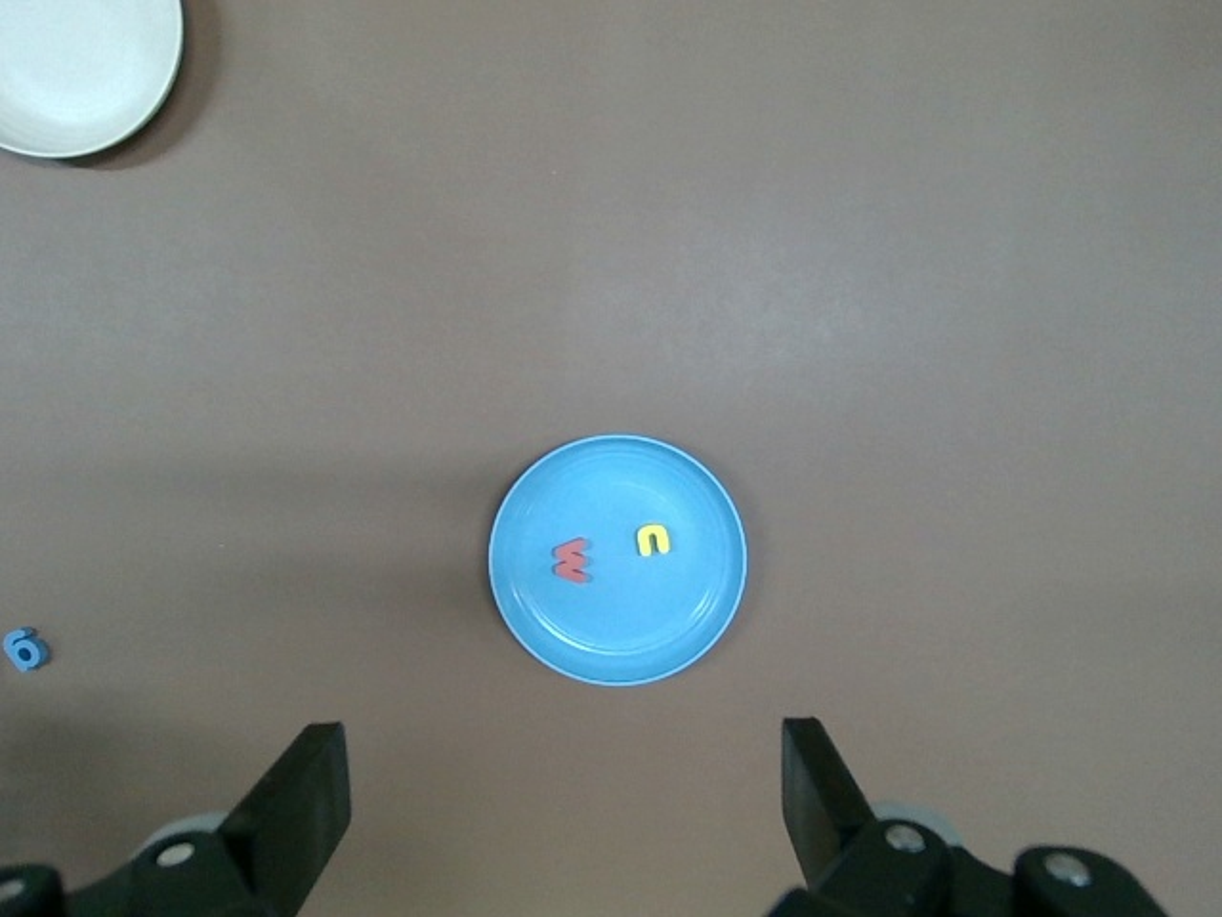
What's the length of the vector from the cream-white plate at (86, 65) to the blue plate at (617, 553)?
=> 54.1 cm
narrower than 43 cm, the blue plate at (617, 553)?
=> yes
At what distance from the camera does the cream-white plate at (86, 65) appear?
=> 54.6 cm
